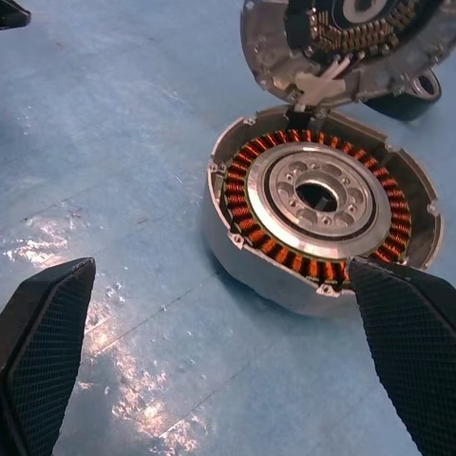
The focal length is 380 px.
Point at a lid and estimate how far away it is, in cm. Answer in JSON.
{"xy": [318, 52], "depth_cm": 16.5}
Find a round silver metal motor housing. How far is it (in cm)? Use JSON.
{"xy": [353, 230], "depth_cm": 15.2}
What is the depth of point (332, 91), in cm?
17.6
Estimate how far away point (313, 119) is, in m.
0.185
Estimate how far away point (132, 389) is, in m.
0.140
